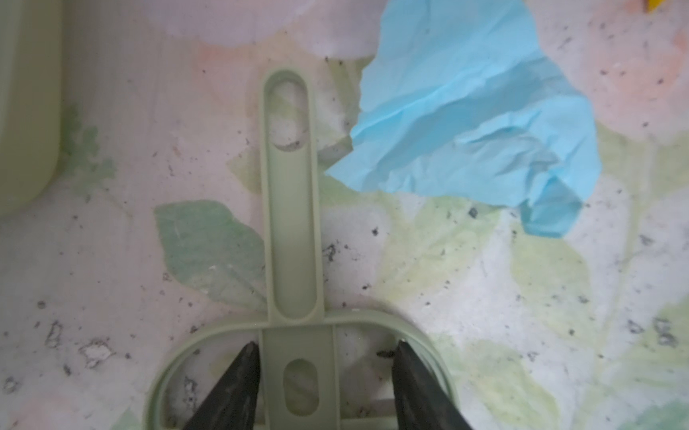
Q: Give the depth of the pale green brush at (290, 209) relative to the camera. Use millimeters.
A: Approx. 92 millimeters.
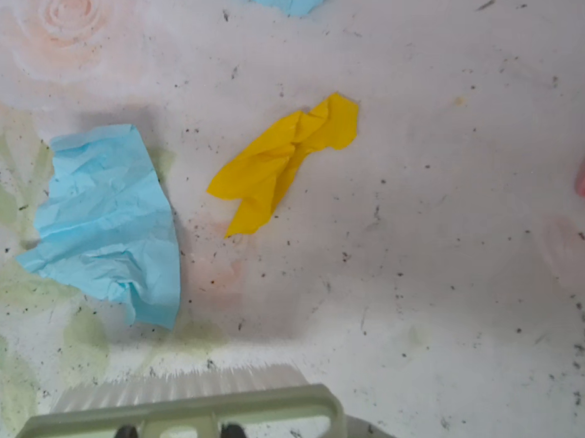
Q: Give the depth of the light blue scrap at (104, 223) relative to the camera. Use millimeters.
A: Approx. 194 millimeters.
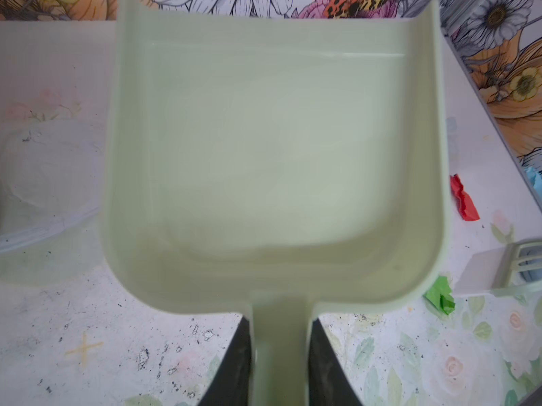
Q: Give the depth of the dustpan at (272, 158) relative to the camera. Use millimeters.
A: Approx. 98 millimeters.
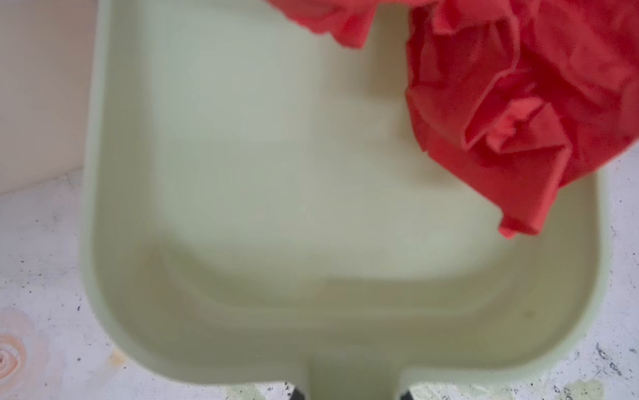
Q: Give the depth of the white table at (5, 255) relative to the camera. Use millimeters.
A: Approx. 295 millimeters.
